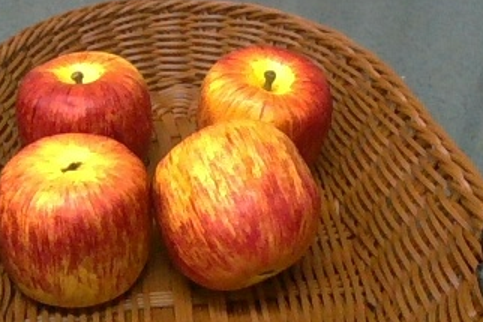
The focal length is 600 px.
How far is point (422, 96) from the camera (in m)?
0.444
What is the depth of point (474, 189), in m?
0.244
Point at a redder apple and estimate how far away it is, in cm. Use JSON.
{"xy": [72, 204], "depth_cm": 22.8}
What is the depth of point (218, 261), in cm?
23.3
